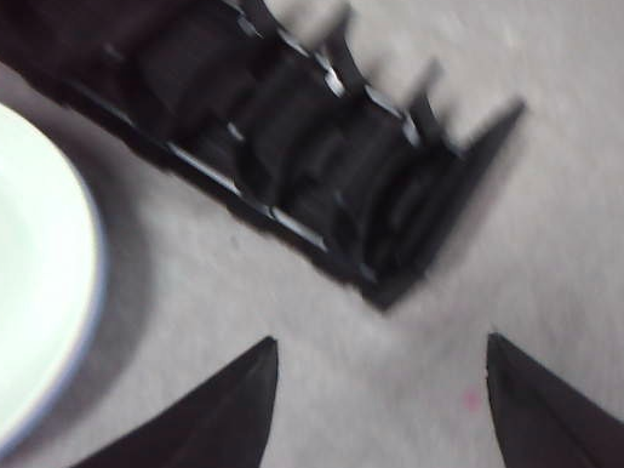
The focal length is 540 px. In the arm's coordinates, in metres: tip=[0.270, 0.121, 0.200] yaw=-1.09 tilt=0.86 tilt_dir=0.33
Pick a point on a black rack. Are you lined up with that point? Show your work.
Black rack: at (288, 152)
Where the gripper would land if lowered vertically: (317, 436)
Offset right in the picture ≈ -0.029 m
Offset up in the picture ≈ 0.141 m
Picture right, in the arm's axes = (cos(yaw), sin(yaw)) = (cos(-1.09), sin(-1.09)) = (0.462, -0.887)
Picture up, in the arm's axes = (-sin(yaw), cos(yaw)) = (0.887, 0.462)
Move = offset right × picture right + offset up × picture up = -0.029 × (0.462, -0.887) + 0.141 × (0.887, 0.462) = (0.112, 0.091) m
Goal = tip + move = (0.270, 0.121) + (0.112, 0.091) = (0.382, 0.212) m
Distance to move = √(0.112² + 0.091²) = 0.144 m
Lined up (within 0.02 m)? 0.144 ≥ 0.02, so no
